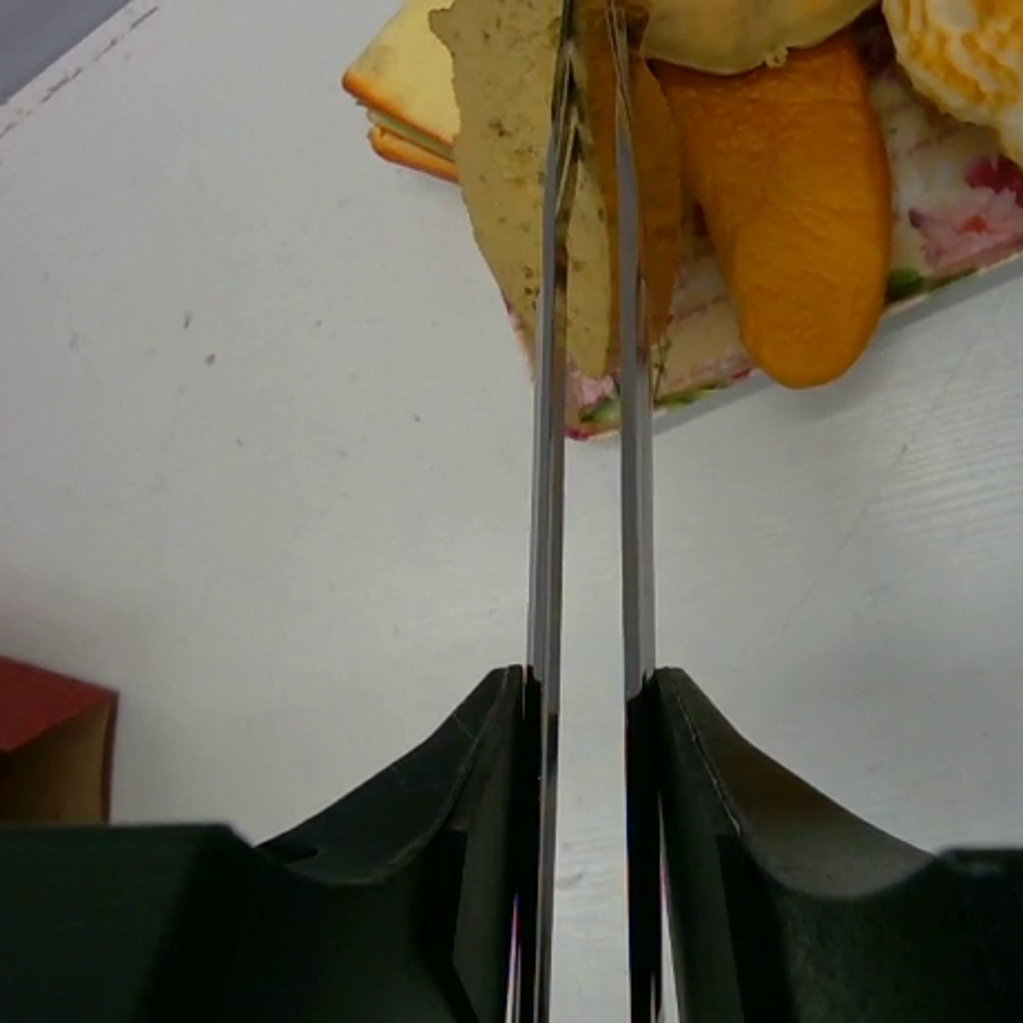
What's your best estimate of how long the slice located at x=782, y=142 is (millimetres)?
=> My estimate is 99mm.
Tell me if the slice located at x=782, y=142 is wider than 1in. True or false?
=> true
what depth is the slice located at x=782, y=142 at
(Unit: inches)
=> Roughly 10.5in.
